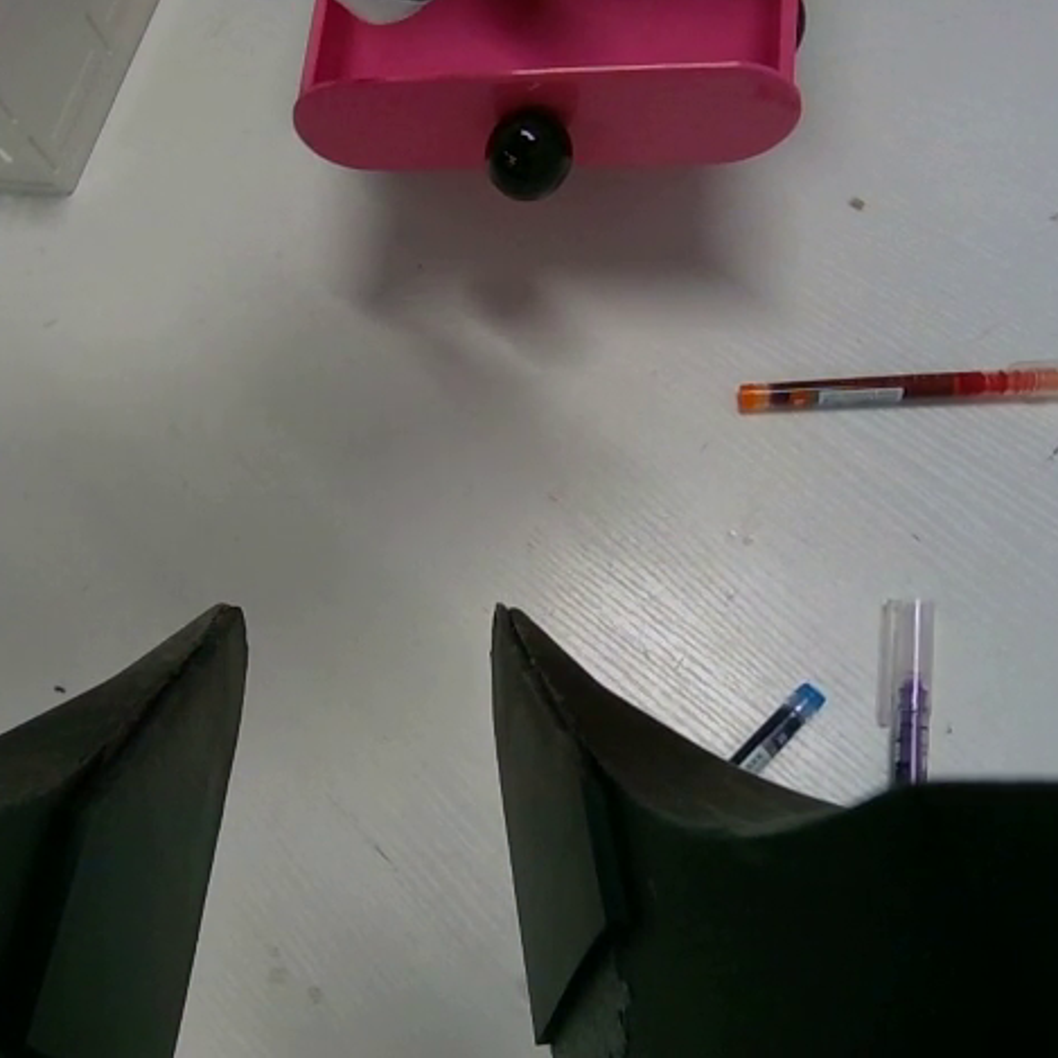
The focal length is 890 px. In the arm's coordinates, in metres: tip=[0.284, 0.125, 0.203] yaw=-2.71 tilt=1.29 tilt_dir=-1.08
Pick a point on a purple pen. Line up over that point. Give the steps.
Purple pen: at (907, 619)
Going straight down, the gripper lands at: (491, 771)
Gap right in the image ≈ 0.150 m
Gap up in the image ≈ 0.048 m
Image right, in the arm's axes = (cos(yaw), sin(yaw)) = (cos(-2.71), sin(-2.71)) = (-0.908, -0.418)
Image up, in the arm's axes = (-sin(yaw), cos(yaw)) = (0.418, -0.908)
Move = gap right × image right + gap up × image up = 0.150 × (-0.908, -0.418) + 0.048 × (0.418, -0.908) = (-0.116, -0.106) m
Target = tip + move = (0.284, 0.125) + (-0.116, -0.106) = (0.168, 0.019) m
Distance to move = √((-0.116)² + (-0.106)²) = 0.157 m
Lined up to begin with (within 0.02 m)? 0.157 ≥ 0.02, so no
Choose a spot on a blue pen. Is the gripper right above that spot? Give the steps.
Blue pen: at (772, 736)
Going straight down, the gripper lands at: (491, 771)
Gap right in the image ≈ 0.098 m
Gap up in the image ≈ 0.009 m
Image right, in the arm's axes = (cos(yaw), sin(yaw)) = (cos(-2.71), sin(-2.71)) = (-0.908, -0.418)
Image up, in the arm's axes = (-sin(yaw), cos(yaw)) = (0.418, -0.908)
Move = gap right × image right + gap up × image up = 0.098 × (-0.908, -0.418) + 0.009 × (0.418, -0.908) = (-0.085, -0.049) m
Target = tip + move = (0.284, 0.125) + (-0.085, -0.049) = (0.199, 0.076) m
Distance to move = √((-0.085)² + (-0.049)²) = 0.098 m
Lined up (within 0.02 m)? 0.098 ≥ 0.02, so no
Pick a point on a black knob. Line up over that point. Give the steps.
Black knob: at (531, 150)
Going straight down, the gripper lands at: (491, 771)
Gap right in the image ≈ 0.031 m
Gap up in the image ≈ 0.194 m
Image right, in the arm's axes = (cos(yaw), sin(yaw)) = (cos(-2.71), sin(-2.71)) = (-0.908, -0.418)
Image up, in the arm's axes = (-sin(yaw), cos(yaw)) = (0.418, -0.908)
Move = gap right × image right + gap up × image up = 0.031 × (-0.908, -0.418) + 0.194 × (0.418, -0.908) = (0.053, -0.189) m
Target = tip + move = (0.284, 0.125) + (0.053, -0.189) = (0.337, -0.064) m
Distance to move = √(0.053² + (-0.189)²) = 0.196 m
Lined up to begin with (within 0.02 m)? 0.196 ≥ 0.02, so no
